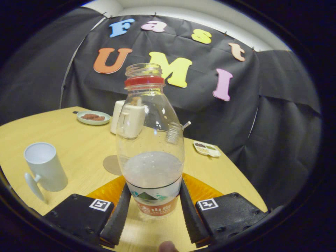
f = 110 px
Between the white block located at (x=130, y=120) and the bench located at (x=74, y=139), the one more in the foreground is the white block.
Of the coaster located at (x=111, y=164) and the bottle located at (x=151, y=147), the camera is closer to the bottle.
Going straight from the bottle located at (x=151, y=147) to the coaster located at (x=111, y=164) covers 284 millimetres.
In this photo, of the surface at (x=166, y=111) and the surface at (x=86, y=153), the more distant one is the surface at (x=86, y=153).
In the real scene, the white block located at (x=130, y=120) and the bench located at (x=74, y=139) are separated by 420 millimetres, point to point.
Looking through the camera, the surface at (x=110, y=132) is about 495 millimetres away.
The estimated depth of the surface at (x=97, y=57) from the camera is 706 millimetres.
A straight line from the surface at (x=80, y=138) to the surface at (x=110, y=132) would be 156 millimetres long.
